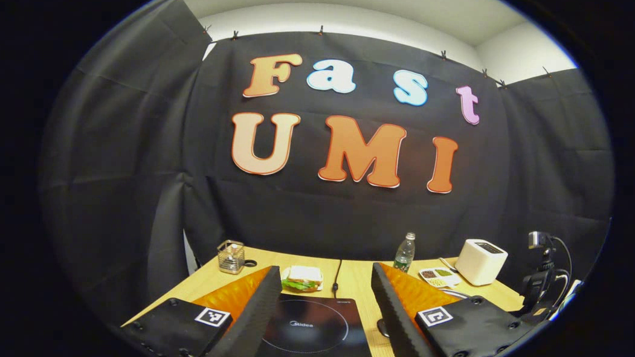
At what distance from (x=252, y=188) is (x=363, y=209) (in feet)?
1.65

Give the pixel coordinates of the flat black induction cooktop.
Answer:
[312, 341]

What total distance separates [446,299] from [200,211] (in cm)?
98.0

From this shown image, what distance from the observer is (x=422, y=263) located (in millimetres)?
714

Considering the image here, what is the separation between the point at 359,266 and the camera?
0.73 meters

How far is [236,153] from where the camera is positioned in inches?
32.17

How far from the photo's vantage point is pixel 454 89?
739 millimetres

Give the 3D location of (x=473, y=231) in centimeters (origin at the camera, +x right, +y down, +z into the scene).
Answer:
(84.9, 32.2, 76.3)

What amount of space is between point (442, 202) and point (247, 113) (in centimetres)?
103.3

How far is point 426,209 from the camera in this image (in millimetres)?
793

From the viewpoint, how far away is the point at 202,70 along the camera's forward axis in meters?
0.76

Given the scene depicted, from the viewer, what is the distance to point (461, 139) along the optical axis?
0.76 meters

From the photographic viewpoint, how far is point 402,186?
0.79 m

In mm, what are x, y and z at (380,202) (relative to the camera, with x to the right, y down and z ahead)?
(274, 116, 805)

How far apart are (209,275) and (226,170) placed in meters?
0.53

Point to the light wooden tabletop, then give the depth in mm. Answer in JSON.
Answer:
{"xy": [354, 280], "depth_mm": 608}
